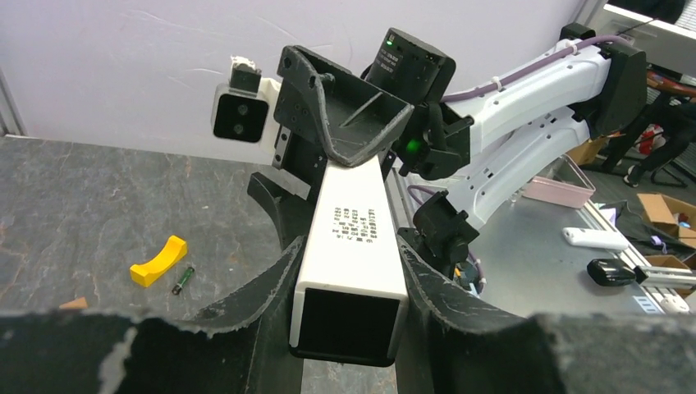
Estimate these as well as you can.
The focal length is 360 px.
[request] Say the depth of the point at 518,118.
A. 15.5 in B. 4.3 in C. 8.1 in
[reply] A. 15.5 in
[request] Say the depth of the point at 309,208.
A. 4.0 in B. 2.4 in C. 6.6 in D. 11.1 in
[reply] D. 11.1 in
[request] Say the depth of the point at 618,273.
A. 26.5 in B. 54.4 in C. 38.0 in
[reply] A. 26.5 in
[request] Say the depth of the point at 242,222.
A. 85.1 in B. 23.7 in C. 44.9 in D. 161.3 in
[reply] B. 23.7 in
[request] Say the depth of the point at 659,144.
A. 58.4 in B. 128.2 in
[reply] B. 128.2 in
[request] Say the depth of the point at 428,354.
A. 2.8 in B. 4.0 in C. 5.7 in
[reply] A. 2.8 in
